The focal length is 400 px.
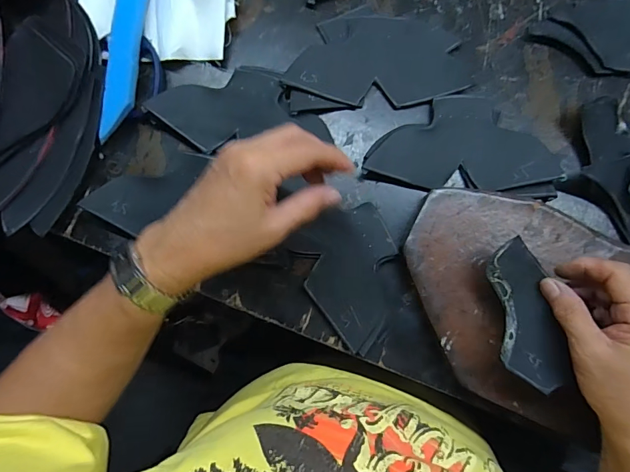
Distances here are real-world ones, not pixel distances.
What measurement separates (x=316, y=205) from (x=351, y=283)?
10.2 cm

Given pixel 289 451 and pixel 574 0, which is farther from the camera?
pixel 574 0

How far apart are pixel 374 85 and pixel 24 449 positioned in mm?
393

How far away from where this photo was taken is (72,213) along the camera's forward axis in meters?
0.38

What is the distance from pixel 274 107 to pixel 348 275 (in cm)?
17.3

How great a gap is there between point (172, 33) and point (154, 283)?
25.9 centimetres

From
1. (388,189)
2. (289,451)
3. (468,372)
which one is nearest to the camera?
(289,451)

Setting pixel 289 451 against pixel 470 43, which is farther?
pixel 470 43

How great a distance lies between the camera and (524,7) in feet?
1.35

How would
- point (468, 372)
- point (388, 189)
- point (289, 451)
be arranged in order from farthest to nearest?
point (388, 189)
point (468, 372)
point (289, 451)

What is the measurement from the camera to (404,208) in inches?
15.00

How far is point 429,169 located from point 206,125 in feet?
0.70

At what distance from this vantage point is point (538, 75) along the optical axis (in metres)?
0.40

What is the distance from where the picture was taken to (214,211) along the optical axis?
0.26 m

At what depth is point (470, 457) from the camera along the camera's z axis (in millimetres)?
309

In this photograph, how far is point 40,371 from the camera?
0.28 metres

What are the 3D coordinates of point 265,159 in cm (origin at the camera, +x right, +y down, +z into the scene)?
(-3.1, -4.9, 25.8)

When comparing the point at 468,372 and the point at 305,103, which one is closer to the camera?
the point at 468,372

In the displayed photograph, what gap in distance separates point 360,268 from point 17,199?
1.057ft

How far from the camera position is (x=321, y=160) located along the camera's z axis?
28.1 cm

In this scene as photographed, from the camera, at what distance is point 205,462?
22.7 cm

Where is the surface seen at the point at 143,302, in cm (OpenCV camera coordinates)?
(-11.4, 4.4, 27.0)

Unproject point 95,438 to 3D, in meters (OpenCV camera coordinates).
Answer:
(-0.160, 0.147, 0.294)
